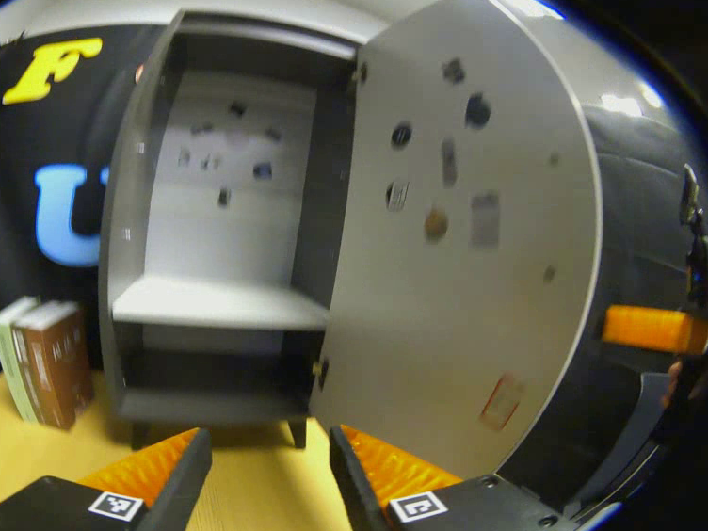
* **more distant of the single shelf seen at column 218, row 304 / the grey cabinet seen at column 220, row 231:** grey cabinet
* **camera depth of the surface at column 332, row 399 (m):** 0.42
* **the surface at column 334, row 507 depth estimate (m):** 0.35
* **depth reading for the surface at column 241, row 463 (m):** 0.40
* **depth reading for the surface at column 123, row 146 (m):** 0.28
* **far object the surface at column 180, row 280 vs the surface at column 128, row 338:** surface at column 180, row 280
* **the grey cabinet seen at column 220, row 231 → the single shelf seen at column 218, row 304 length (m):** 0.26
